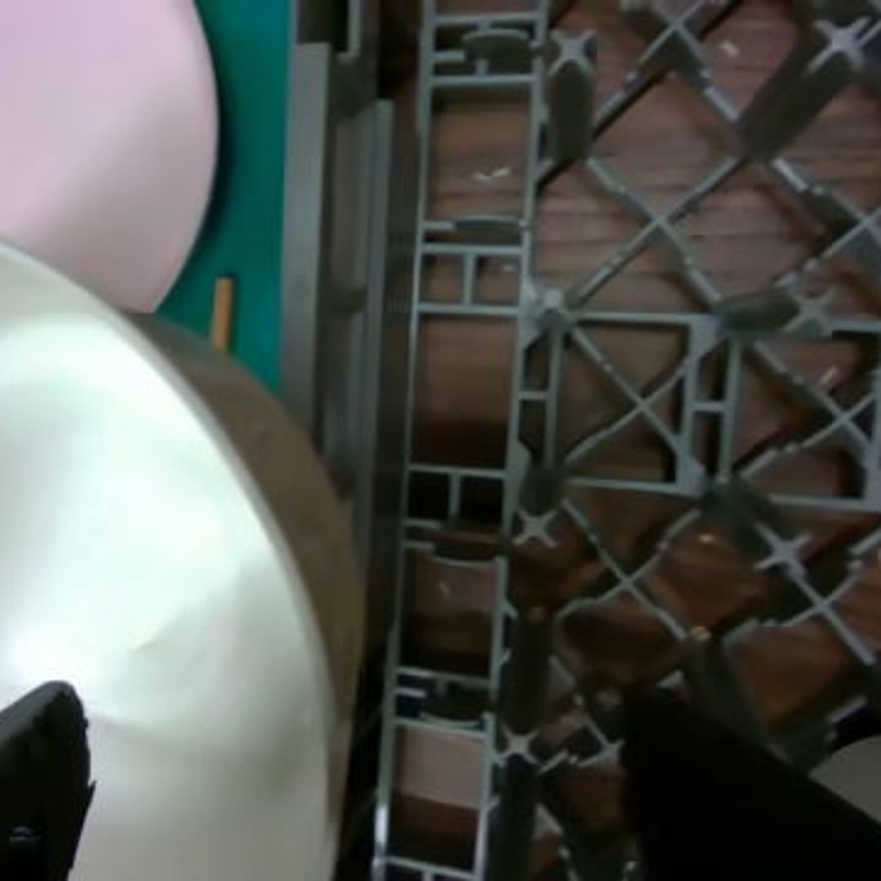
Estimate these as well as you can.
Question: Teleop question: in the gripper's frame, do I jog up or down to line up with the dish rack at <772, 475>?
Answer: down

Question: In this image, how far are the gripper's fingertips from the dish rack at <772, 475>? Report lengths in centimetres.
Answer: 19.2

